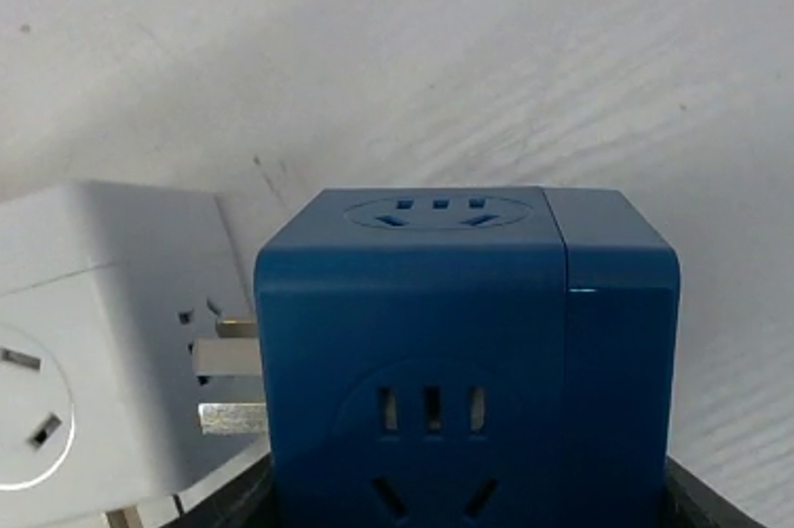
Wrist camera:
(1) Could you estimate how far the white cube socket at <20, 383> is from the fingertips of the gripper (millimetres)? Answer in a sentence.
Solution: The fingertips are 83 millimetres from the white cube socket at <20, 383>.
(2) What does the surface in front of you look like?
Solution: whitish with small dark marks
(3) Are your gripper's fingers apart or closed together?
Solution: apart
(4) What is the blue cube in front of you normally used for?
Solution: plugging in electrical devices
